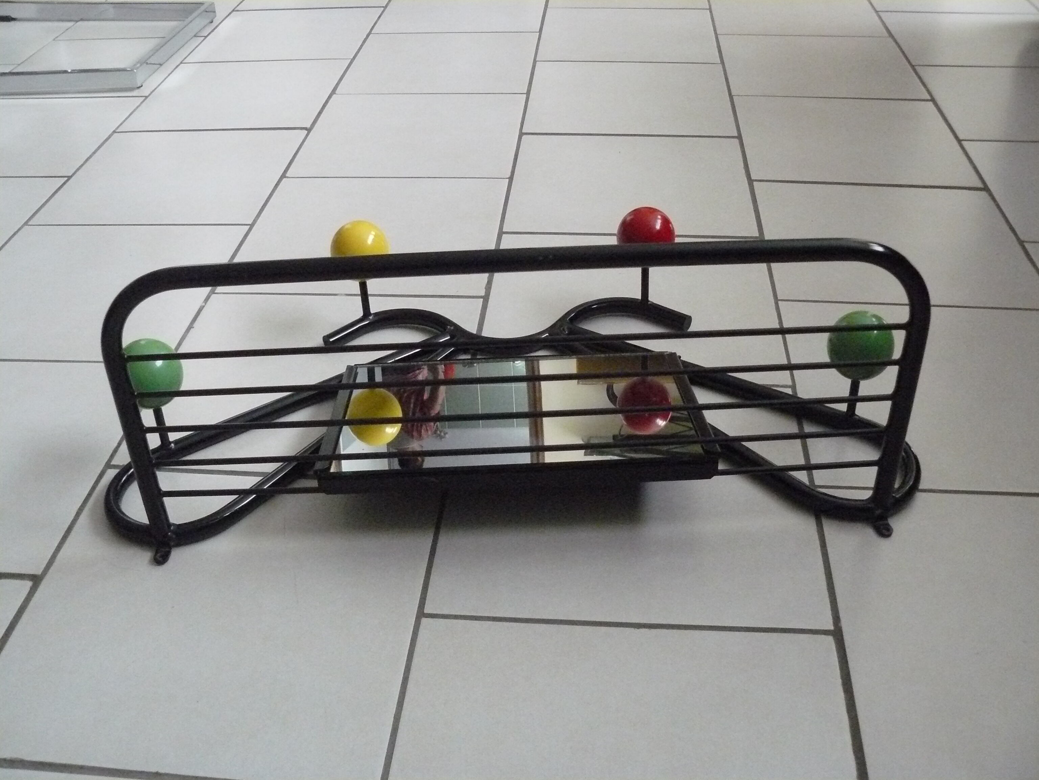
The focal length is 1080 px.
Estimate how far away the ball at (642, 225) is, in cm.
113.2
